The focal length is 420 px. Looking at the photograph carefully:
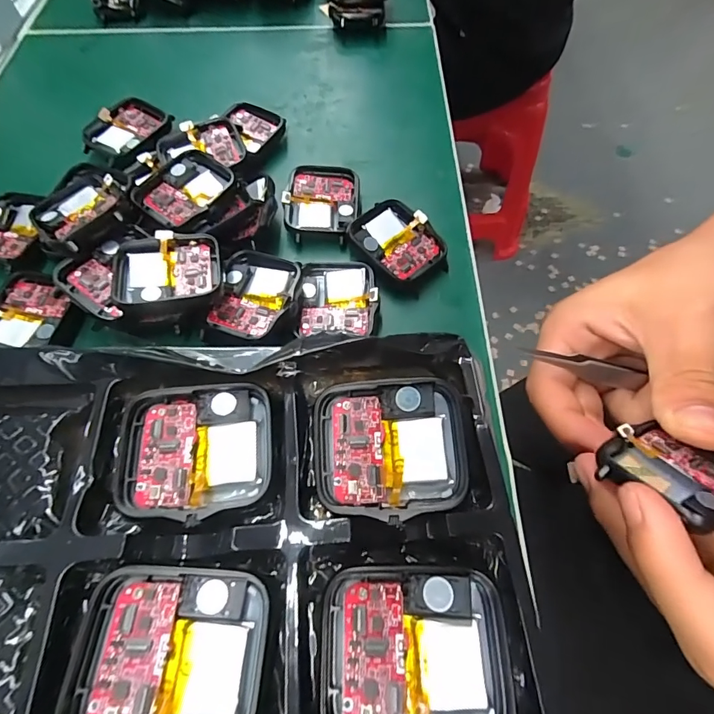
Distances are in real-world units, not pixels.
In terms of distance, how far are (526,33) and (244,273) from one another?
2.134 ft

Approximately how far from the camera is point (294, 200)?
21.5 cm

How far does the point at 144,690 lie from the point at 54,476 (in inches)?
2.34

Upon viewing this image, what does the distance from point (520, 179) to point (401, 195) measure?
0.822 metres

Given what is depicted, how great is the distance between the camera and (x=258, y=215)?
0.673 feet

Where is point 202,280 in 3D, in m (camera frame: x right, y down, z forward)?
(-0.065, -0.032, 0.177)

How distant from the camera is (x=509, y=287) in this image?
1.053 m

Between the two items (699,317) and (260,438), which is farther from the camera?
(699,317)

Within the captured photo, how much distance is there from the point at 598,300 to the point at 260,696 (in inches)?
7.76

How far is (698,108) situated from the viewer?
4.383 ft

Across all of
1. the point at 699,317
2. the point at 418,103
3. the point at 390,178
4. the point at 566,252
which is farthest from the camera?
the point at 566,252

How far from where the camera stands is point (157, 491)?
0.119 meters

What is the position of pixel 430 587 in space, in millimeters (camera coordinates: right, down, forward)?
(18, 56, 104)

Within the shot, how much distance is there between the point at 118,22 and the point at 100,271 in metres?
0.251

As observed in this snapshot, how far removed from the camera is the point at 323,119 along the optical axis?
0.260m

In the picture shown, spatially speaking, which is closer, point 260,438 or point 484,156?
point 260,438

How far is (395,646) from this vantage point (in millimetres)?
102

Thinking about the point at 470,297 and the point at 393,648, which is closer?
the point at 393,648

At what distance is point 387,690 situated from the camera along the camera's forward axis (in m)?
0.098

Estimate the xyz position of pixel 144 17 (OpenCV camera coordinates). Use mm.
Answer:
(-157, -251, 309)

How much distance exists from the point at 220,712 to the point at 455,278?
0.180 m

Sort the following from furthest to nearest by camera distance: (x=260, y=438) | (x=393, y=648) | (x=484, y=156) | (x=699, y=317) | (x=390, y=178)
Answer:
(x=484, y=156) > (x=390, y=178) > (x=699, y=317) > (x=260, y=438) > (x=393, y=648)

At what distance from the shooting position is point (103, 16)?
1.001 feet
